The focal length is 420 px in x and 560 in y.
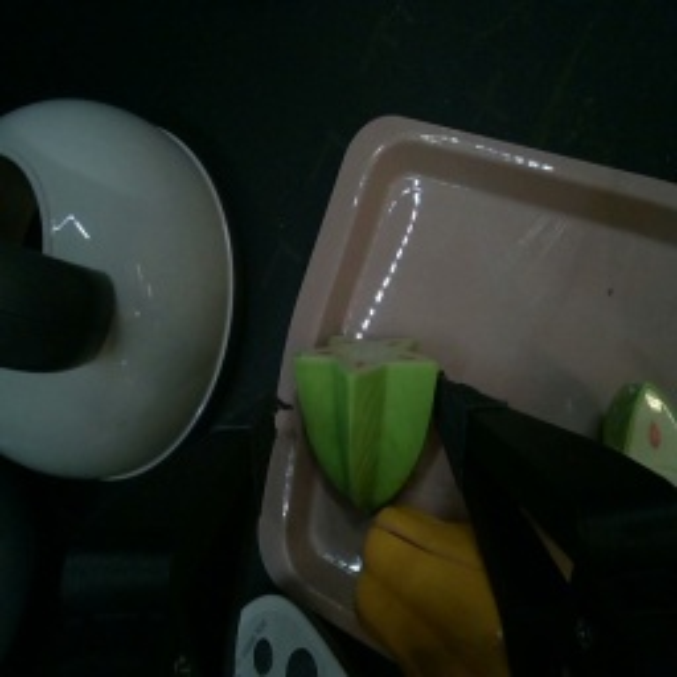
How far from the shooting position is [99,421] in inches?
5.75

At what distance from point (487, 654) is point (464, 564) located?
0.059 feet

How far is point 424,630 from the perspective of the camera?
4.88 inches

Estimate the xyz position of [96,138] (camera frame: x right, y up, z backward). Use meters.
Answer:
(-0.084, 0.053, -0.142)

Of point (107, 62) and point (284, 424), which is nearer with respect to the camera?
point (284, 424)

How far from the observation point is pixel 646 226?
0.475 ft

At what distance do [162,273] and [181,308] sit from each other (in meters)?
0.01

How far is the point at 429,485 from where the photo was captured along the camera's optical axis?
0.16 meters

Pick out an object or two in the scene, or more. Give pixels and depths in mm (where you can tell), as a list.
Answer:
- pink tray [503, 239]: 159 mm
- black knob [107, 292]

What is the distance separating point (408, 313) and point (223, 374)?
0.08m

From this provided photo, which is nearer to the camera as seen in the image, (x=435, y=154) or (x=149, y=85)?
(x=435, y=154)

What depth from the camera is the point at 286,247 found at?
18.3cm

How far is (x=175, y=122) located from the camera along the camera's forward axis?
0.665ft

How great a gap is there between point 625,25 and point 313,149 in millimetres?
126

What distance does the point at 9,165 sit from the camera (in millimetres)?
135

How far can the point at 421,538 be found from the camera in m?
0.13

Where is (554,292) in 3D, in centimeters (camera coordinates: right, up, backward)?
(7.9, 1.4, -15.3)

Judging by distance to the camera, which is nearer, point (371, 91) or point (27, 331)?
point (27, 331)
